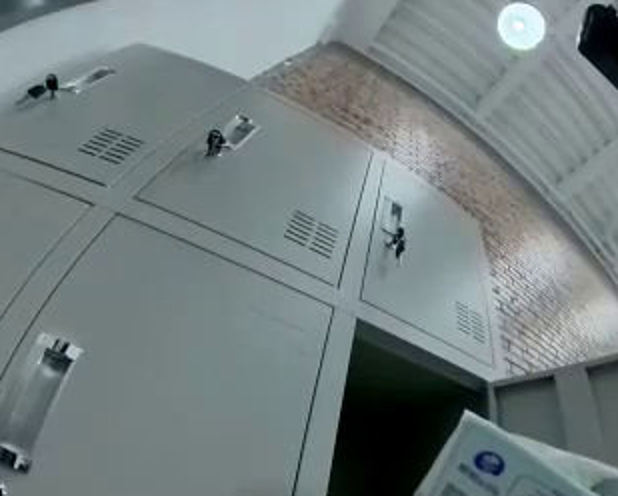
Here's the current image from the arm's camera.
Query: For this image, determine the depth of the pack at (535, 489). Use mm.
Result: Approximately 97 millimetres.
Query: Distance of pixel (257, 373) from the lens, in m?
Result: Approximately 0.256 metres.
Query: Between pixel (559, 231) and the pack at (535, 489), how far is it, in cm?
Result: Approximately 395.8 centimetres.
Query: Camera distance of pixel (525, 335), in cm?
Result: Approximately 124.8 centimetres.
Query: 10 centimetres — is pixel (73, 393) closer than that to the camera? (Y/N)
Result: N.
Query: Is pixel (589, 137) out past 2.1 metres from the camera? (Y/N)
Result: Y.
